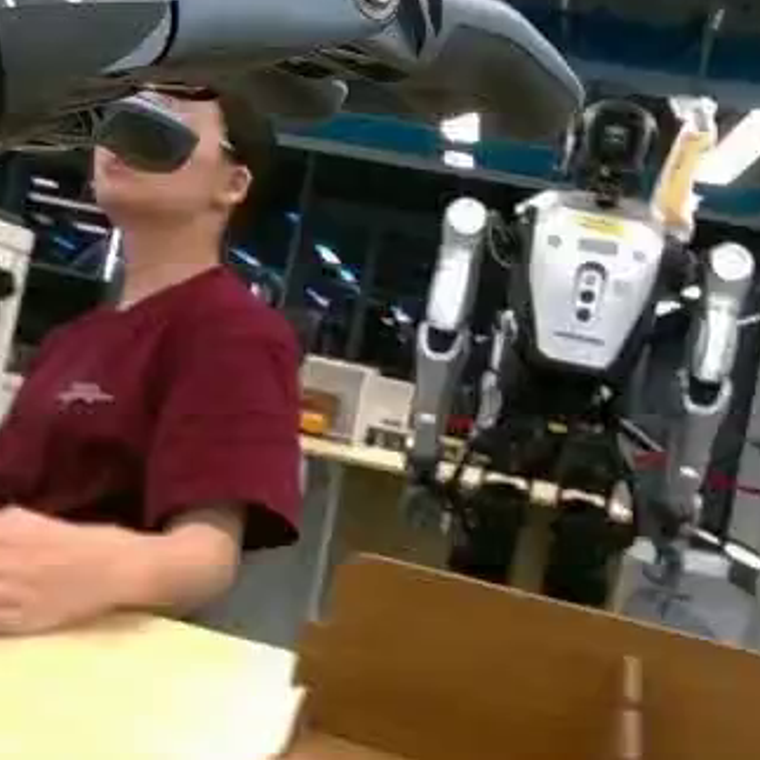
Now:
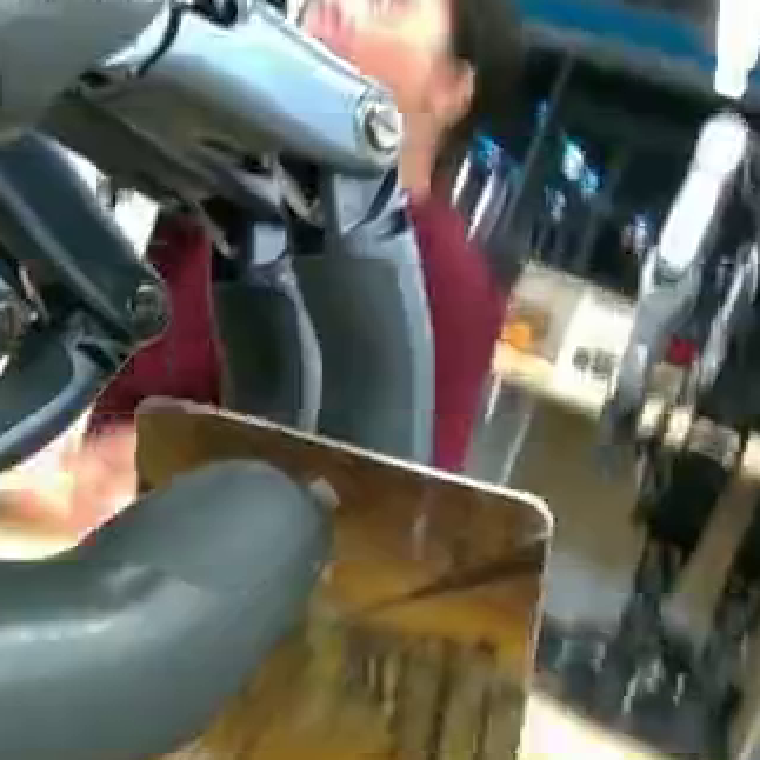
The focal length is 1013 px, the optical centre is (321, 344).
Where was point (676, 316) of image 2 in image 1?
[452, 377]
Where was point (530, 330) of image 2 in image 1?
[323, 417]
